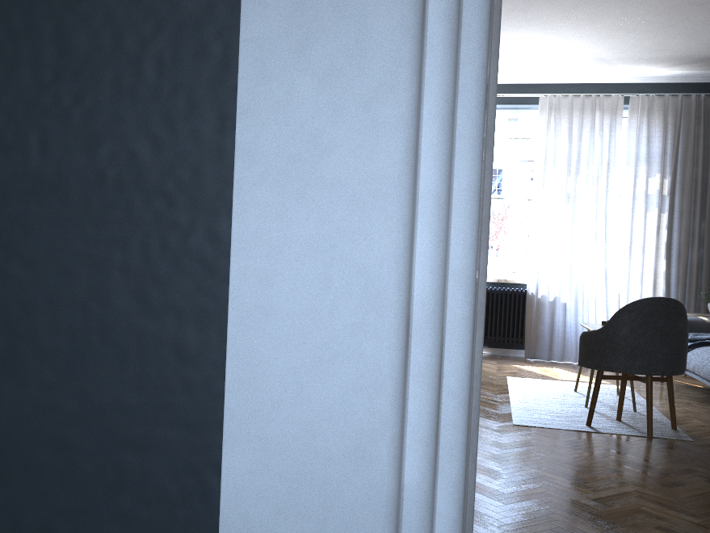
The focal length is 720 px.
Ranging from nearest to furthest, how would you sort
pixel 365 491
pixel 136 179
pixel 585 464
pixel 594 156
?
pixel 365 491
pixel 136 179
pixel 585 464
pixel 594 156

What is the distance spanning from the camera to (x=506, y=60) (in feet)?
23.6

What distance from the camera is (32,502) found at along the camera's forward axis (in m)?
0.36

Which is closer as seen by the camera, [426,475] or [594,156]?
[426,475]

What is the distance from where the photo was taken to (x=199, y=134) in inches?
13.6

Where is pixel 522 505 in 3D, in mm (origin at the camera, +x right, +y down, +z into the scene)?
(652, 934, 2776)

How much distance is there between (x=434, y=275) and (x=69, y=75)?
210 millimetres

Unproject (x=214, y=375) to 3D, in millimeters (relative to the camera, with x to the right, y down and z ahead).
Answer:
(-68, 53, 344)

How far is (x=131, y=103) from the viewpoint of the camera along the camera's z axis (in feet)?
1.16

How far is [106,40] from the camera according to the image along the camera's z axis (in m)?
0.36

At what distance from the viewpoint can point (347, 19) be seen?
0.99 ft

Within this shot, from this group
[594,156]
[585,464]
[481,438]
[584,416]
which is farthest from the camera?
[594,156]

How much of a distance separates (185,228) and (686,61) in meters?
7.63

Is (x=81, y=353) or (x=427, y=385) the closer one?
(x=427, y=385)

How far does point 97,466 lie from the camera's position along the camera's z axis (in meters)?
0.36

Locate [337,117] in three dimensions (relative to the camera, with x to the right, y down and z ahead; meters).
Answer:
(-0.01, -0.06, 0.30)

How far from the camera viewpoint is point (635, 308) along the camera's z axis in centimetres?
411

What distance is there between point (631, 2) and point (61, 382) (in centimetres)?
601

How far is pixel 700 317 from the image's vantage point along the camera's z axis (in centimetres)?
627

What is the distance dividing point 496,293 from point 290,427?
24.9 ft

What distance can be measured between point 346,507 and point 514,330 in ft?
24.8

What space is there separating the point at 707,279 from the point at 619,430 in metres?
3.66

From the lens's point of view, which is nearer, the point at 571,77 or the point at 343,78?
the point at 343,78
